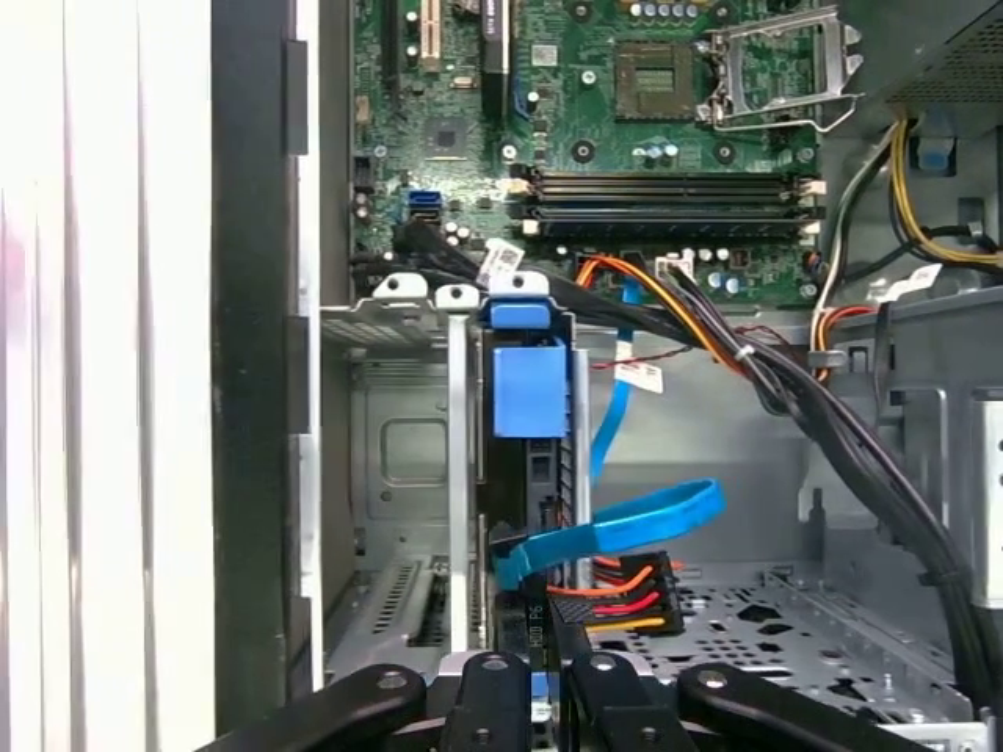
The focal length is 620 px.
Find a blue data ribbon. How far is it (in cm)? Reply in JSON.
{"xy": [663, 516], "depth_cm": 19.0}
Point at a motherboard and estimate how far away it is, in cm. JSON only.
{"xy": [544, 126], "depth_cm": 32.1}
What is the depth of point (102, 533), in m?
0.158
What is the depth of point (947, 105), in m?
0.302
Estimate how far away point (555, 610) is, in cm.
15.2
